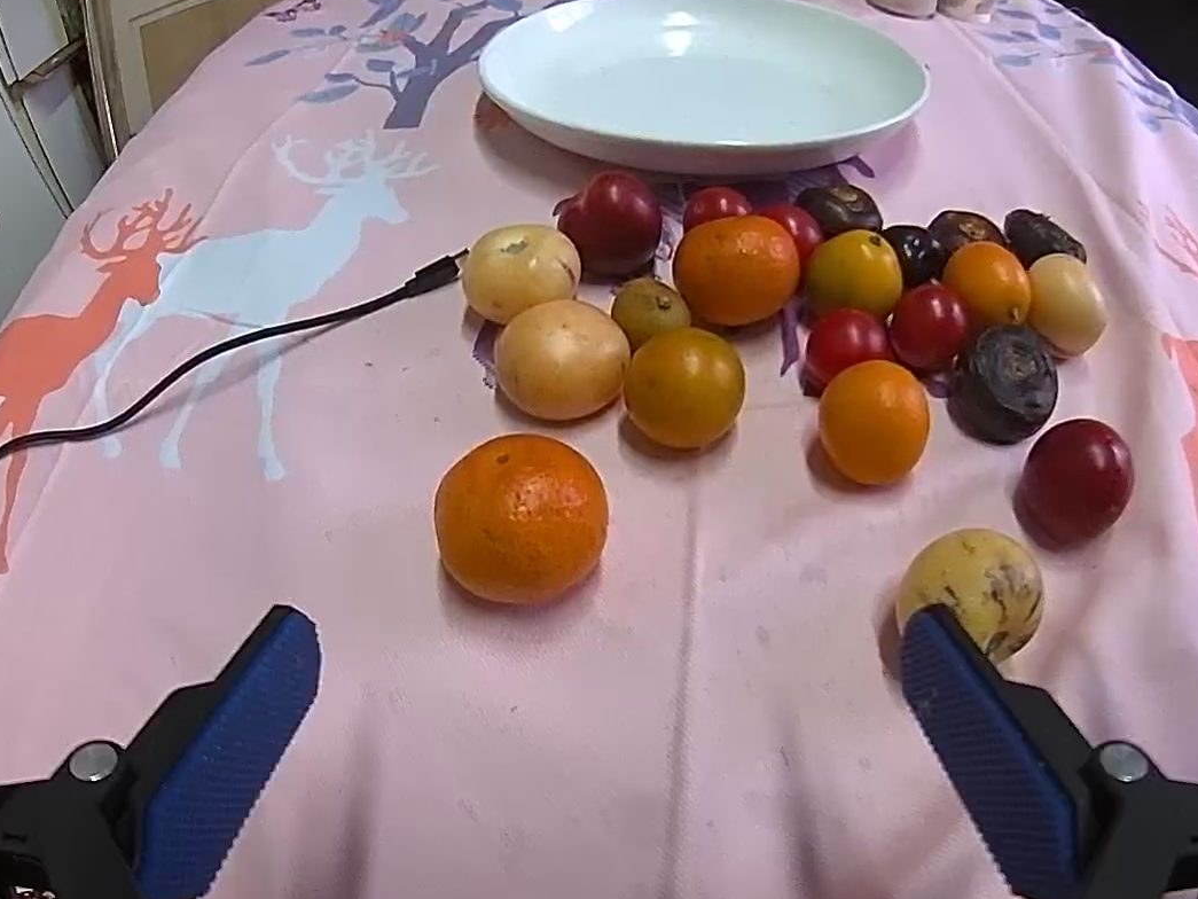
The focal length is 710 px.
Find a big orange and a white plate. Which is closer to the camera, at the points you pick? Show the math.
Big orange: at (522, 517), depth ≈ 17.1 cm
White plate: at (705, 76), depth ≈ 39.6 cm
Depths: 17.1 < 39.6
Closer to the camera: big orange
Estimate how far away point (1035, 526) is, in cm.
19.8
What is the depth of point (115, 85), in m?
1.07
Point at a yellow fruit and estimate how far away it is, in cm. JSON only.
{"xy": [975, 586], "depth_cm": 15.2}
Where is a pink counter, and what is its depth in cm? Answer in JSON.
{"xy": [504, 810], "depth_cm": 15.5}
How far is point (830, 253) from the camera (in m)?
0.24
